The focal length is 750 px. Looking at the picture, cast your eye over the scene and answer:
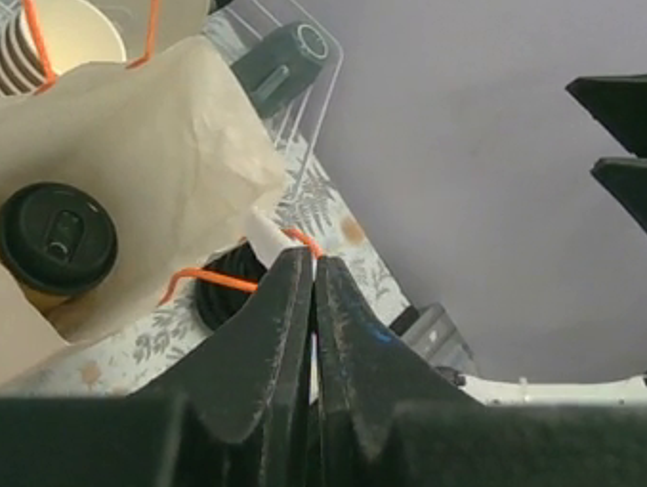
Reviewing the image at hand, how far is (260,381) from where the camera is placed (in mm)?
82

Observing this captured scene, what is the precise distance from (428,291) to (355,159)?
20.5 cm

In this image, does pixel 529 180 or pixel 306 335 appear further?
pixel 529 180

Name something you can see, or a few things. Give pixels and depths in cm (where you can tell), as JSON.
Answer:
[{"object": "straw", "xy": [268, 230]}, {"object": "takeout coffee", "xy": [56, 237], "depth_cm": 52.6}]

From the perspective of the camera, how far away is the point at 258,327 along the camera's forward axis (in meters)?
0.100

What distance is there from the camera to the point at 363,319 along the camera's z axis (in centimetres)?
10.4

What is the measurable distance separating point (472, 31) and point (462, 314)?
0.374 meters

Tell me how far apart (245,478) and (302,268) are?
0.083 m

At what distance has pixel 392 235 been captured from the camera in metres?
1.029

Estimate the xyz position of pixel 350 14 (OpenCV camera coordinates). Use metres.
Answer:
(0.035, -0.297, 0.950)

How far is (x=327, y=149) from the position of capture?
103.5 centimetres

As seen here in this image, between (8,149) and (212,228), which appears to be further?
(212,228)

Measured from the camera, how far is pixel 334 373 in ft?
0.283

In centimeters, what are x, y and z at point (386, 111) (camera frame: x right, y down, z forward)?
(8.3, -17.3, 97.1)

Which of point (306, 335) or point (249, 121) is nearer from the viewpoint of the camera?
point (306, 335)

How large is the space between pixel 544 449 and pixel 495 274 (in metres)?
0.966

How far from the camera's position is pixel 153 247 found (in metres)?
0.568

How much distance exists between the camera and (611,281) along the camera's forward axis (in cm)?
90.0
